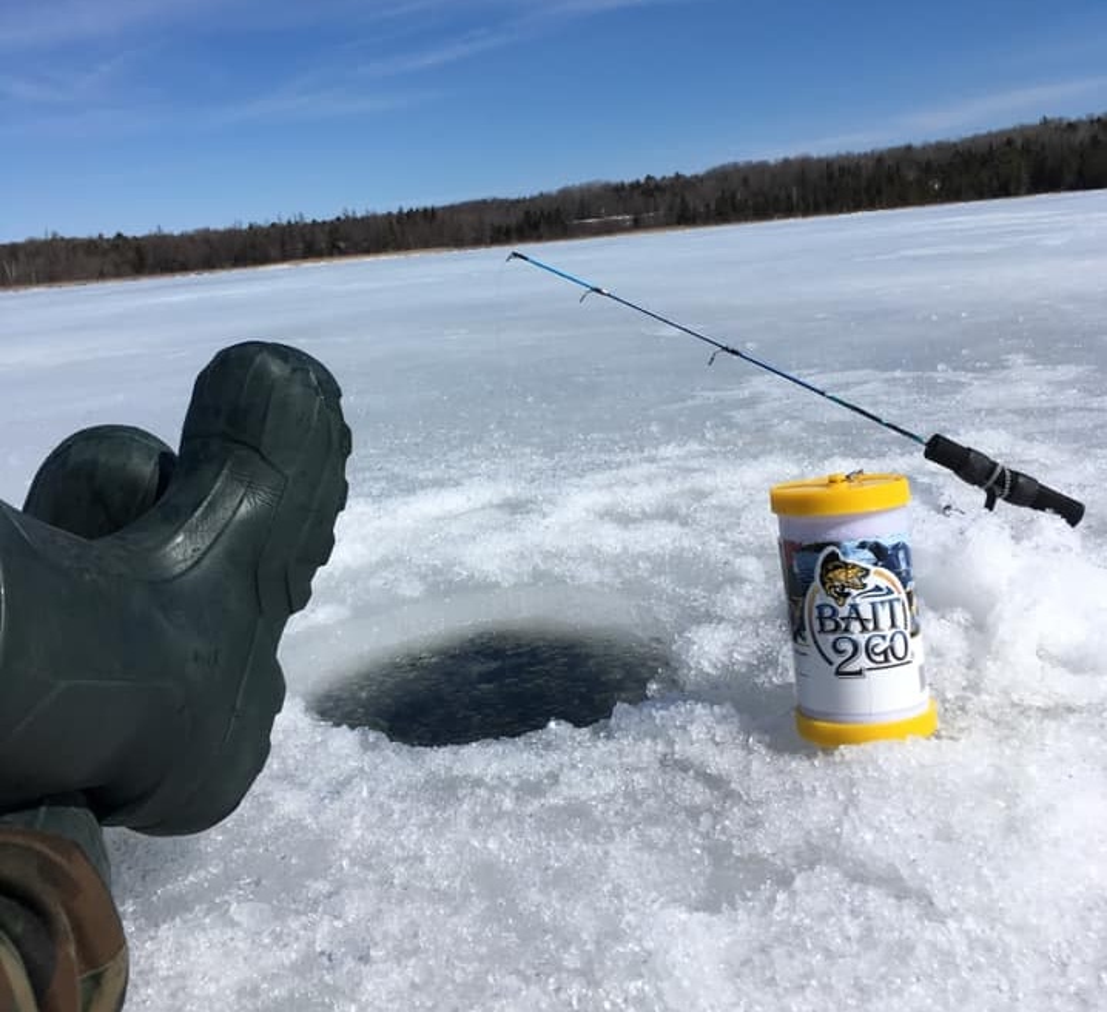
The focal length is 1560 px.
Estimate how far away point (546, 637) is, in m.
1.312
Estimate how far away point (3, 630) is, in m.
0.753
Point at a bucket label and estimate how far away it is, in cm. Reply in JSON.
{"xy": [854, 630], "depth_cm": 98.1}
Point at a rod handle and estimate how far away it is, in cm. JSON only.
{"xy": [1001, 480], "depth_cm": 110.9}
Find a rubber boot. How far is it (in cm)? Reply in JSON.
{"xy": [100, 480], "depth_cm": 107.0}
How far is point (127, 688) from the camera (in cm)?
82.2
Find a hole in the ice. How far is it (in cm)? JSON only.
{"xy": [498, 684], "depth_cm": 124.1}
